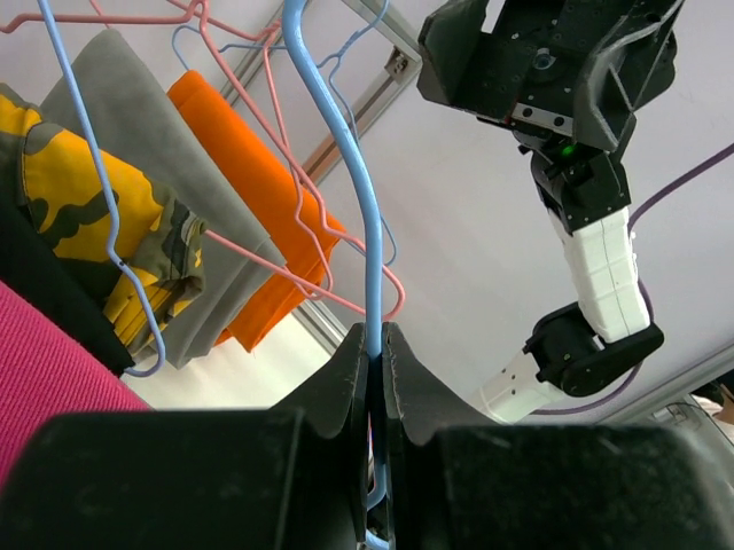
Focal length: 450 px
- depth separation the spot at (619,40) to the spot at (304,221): 31.3 cm.
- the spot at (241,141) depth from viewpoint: 53.2 cm.
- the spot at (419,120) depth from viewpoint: 84.5 cm.
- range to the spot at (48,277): 25.2 cm.
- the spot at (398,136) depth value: 86.5 cm.
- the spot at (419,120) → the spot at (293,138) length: 27.0 cm.
